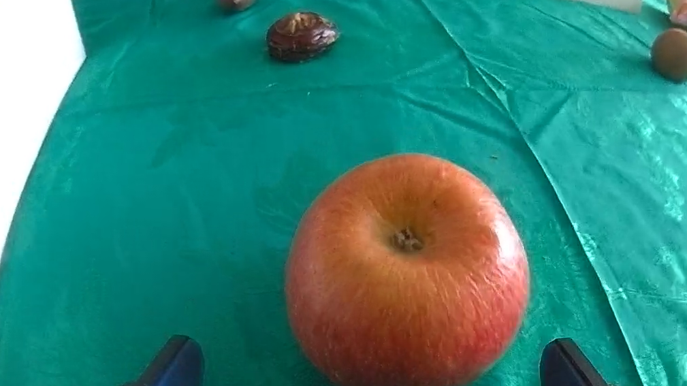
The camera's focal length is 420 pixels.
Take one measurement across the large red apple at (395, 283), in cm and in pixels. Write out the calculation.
Physical size ≈ 6.0 cm
Opposite edges: (295, 334), (513, 225)
Size in the image = √((513 - 295)² + (334 - 225)²) = 244 px
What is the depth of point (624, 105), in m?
0.246
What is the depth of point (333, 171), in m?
0.183
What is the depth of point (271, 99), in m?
0.216
